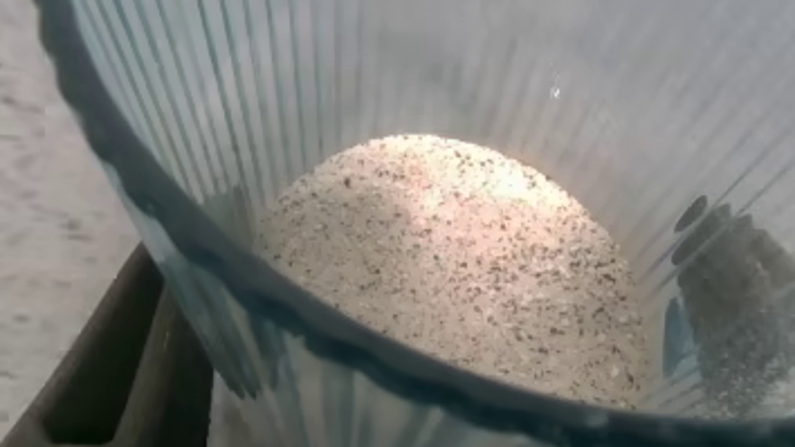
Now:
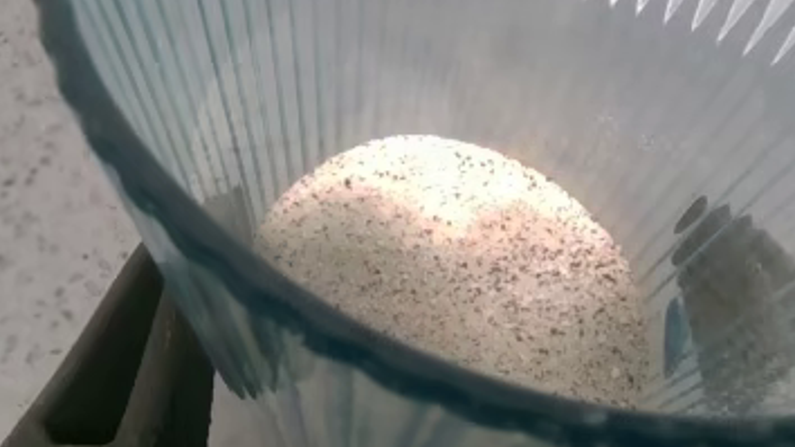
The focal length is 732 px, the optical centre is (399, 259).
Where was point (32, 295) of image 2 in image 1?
out of view
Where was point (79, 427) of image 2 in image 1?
on the gripper
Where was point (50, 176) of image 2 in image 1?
out of view
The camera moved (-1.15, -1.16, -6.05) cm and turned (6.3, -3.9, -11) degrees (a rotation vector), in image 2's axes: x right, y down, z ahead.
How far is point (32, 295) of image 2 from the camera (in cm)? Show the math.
In image 1: out of view, so can't triangulate
Depth by eye ≈ 22.2 cm
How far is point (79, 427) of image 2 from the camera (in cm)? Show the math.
In image 1: it moves with the camera, so can't triangulate
Depth by eye ≈ 7.8 cm
